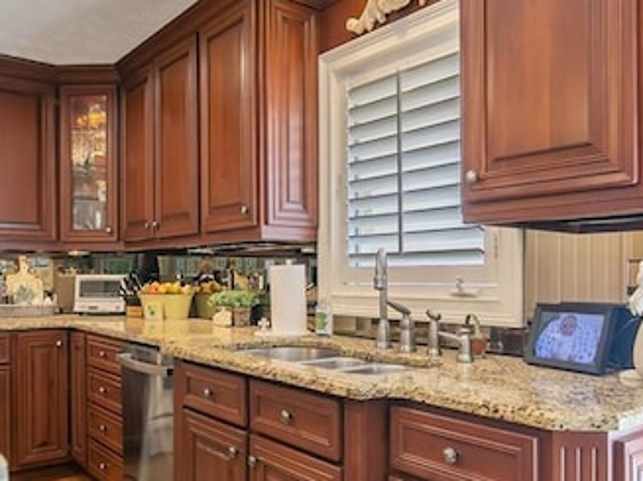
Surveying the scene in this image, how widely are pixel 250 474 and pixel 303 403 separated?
382 millimetres

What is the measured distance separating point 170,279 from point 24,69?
4.97 feet

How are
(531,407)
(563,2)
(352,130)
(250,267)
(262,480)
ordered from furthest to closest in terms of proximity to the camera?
(250,267) → (352,130) → (262,480) → (563,2) → (531,407)

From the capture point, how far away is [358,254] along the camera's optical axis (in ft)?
8.97

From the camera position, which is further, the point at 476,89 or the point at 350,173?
the point at 350,173

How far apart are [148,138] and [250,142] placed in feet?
3.76

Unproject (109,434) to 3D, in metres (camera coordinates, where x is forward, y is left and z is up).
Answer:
(3.32, 1.04, -0.96)

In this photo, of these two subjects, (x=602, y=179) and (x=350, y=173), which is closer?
(x=602, y=179)

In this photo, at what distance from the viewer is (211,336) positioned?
2858mm

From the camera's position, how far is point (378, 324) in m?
2.46

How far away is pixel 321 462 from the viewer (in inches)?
69.6

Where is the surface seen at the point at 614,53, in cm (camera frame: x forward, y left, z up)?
(147, -66, 42)

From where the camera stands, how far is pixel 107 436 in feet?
11.0

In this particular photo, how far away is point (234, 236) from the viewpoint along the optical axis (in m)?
2.99

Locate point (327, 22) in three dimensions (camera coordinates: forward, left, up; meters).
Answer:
(2.90, -0.03, 0.94)

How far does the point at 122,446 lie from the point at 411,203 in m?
1.78

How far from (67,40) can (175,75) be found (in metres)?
0.70

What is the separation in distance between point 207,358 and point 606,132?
1431 millimetres

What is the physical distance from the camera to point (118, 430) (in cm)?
321

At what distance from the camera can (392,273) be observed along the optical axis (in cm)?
254

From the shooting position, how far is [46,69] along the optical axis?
4.20m

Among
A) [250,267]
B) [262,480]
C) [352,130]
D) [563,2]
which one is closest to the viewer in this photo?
[563,2]

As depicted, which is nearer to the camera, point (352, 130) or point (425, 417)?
point (425, 417)
